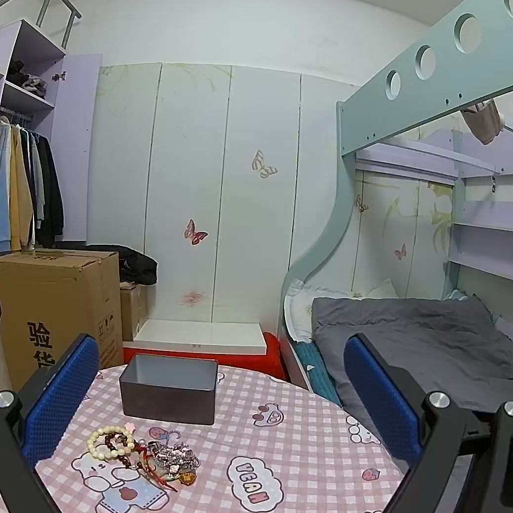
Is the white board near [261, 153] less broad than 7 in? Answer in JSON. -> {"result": false}
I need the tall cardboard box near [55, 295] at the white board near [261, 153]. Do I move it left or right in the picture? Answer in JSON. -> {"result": "right"}
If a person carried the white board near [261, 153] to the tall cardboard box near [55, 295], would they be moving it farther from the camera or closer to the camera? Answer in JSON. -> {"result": "closer"}
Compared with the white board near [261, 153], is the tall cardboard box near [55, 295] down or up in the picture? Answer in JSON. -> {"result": "down"}
